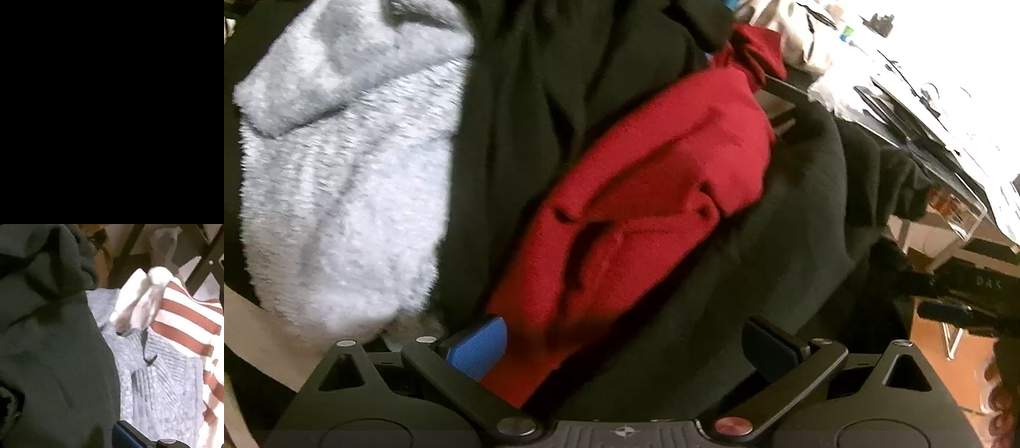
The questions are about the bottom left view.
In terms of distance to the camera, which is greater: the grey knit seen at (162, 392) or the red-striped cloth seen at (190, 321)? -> The red-striped cloth
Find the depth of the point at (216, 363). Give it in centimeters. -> 37.8cm
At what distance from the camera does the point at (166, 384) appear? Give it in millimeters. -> 293mm
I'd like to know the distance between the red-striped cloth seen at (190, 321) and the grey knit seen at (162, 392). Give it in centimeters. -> 13.7cm
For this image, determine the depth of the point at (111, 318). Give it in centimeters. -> 42.9cm
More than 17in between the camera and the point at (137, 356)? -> No
